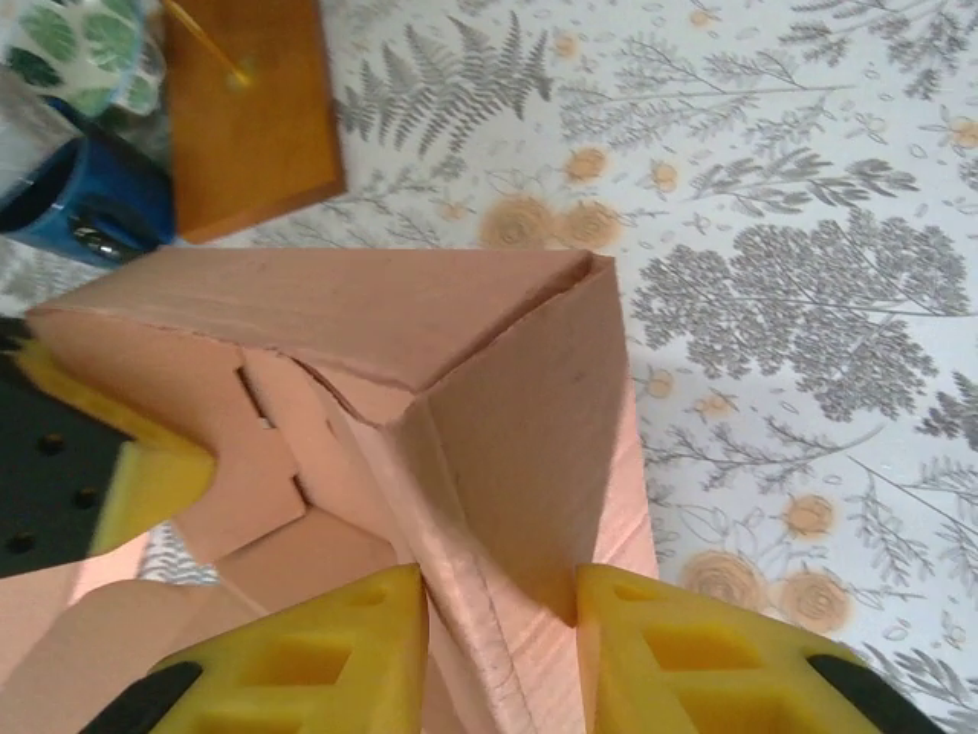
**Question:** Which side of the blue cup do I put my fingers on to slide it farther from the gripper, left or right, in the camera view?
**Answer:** Right

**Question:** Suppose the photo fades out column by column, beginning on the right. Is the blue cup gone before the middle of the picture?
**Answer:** No

